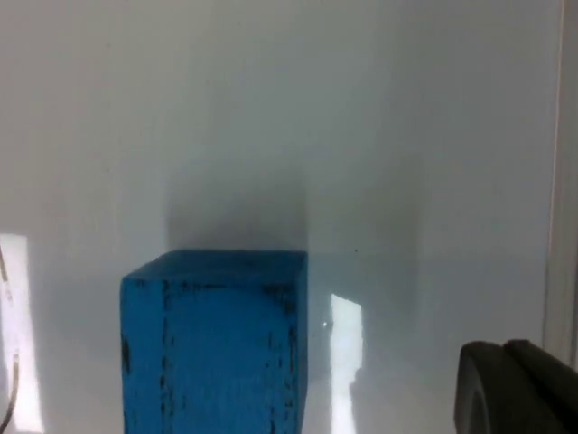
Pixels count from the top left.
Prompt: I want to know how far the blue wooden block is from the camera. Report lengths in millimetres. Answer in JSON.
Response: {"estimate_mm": 143}

